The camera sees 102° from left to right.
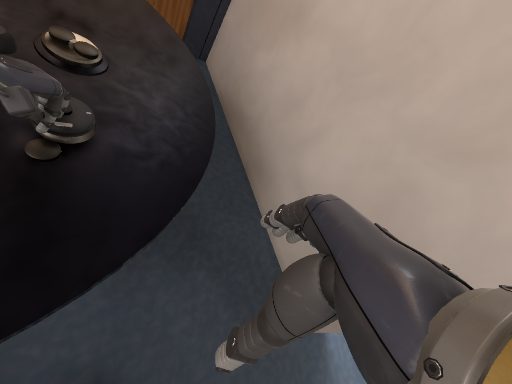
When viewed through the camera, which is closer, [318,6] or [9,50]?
[9,50]

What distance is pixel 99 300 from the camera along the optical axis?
933 mm

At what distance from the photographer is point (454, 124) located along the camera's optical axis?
2.641 ft

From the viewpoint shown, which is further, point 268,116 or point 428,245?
point 268,116

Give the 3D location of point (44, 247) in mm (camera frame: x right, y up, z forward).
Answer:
(-348, -91, 343)

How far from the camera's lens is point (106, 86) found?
21.82 inches

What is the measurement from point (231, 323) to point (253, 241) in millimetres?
537

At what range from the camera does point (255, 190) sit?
1.763 metres

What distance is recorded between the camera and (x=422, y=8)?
864 millimetres

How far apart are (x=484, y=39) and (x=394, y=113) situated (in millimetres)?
332

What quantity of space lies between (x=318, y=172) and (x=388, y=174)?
384 millimetres

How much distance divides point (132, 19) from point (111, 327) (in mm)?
1238

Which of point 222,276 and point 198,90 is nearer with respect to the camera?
point 198,90

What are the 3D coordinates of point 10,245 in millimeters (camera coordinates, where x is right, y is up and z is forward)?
(-380, -83, 323)

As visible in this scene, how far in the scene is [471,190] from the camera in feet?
2.549

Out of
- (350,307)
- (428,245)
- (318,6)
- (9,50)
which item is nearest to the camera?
(350,307)

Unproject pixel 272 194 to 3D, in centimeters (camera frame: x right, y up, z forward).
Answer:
(12.7, -1.9, 160.4)

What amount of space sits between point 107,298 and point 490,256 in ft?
5.095

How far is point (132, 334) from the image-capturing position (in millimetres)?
940

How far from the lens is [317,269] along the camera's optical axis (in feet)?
0.299

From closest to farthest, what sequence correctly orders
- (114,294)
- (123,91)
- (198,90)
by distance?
(123,91), (198,90), (114,294)

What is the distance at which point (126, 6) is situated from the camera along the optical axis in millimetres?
763

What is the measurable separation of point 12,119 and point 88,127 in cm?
12.2
